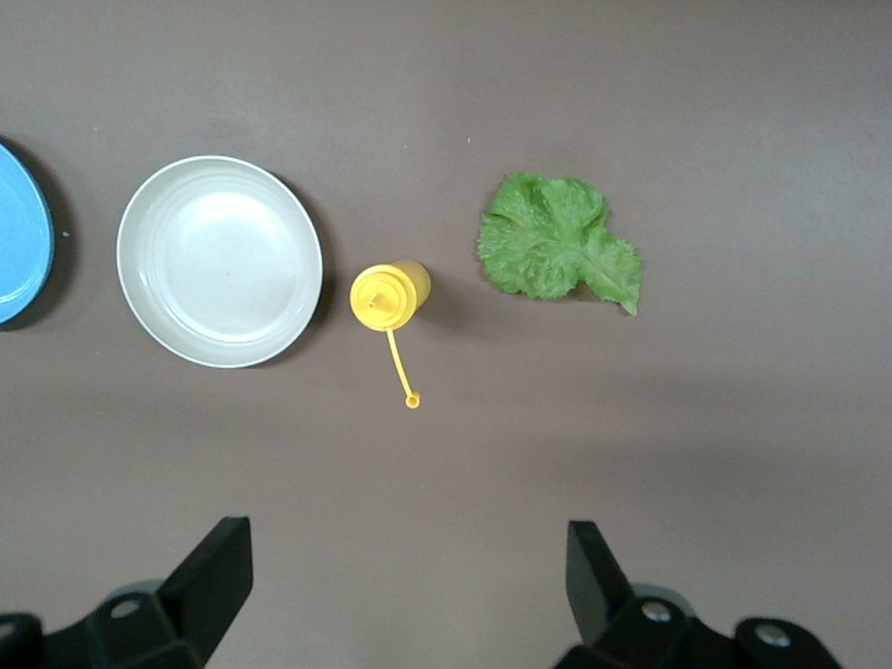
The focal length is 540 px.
### Is the green lettuce leaf located at 558,254 sitting left or right of the yellow squeeze bottle located at 388,296 in the photo? Answer in JSON.
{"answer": "right"}

### Is the width of the green lettuce leaf located at 558,254 larger than 10 inches? Answer in JSON.
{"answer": false}

### The green lettuce leaf located at 558,254 is where the beige-white plate located at 218,259 has to end up. Which way does it move, left or right? Answer in JSON.
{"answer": "right"}

